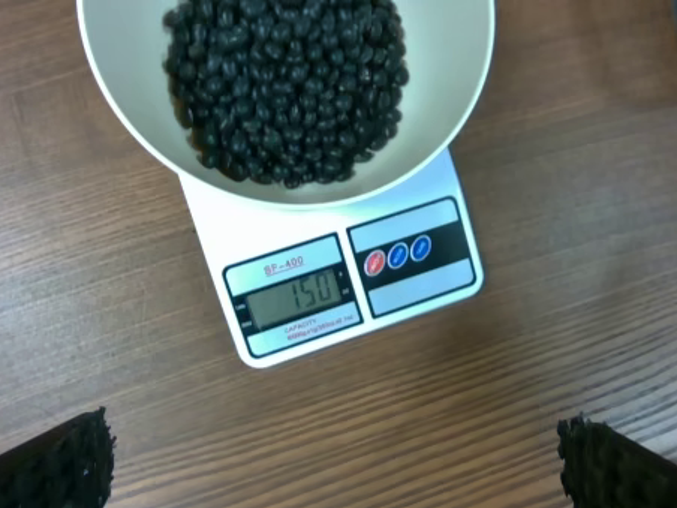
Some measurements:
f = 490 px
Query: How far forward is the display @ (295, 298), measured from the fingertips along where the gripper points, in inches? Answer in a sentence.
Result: The axial distance from the jaws to the display @ (295, 298) is 6.8 in.
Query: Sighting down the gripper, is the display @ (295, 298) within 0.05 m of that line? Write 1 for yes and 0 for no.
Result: 0
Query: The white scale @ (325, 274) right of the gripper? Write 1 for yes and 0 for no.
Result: 0
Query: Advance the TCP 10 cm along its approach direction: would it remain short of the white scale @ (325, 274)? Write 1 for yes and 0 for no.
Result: 1
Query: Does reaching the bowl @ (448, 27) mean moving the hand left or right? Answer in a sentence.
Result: To reach the bowl @ (448, 27), the hand has to go right.
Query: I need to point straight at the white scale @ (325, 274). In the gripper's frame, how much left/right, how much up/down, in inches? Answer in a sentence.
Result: To line the gripper up with the white scale @ (325, 274) in its own frame, it should move 0.5 in left and 2.1 in down.
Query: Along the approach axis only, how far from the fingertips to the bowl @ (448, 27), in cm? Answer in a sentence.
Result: The forward offset of the bowl @ (448, 27) from the gripper's fingertips along the gripper's pointing direction is 19.1 cm.
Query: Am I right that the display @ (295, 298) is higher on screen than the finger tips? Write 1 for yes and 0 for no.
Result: 1.
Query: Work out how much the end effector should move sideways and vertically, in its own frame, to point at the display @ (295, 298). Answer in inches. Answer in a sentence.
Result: To line the gripper up with the display @ (295, 298) in its own frame, it should move 1.2 in left and 2.5 in down.
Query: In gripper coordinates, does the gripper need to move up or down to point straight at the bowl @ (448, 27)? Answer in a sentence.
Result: To aim directly at the bowl @ (448, 27), the end effector must shift, in its own frame, up.
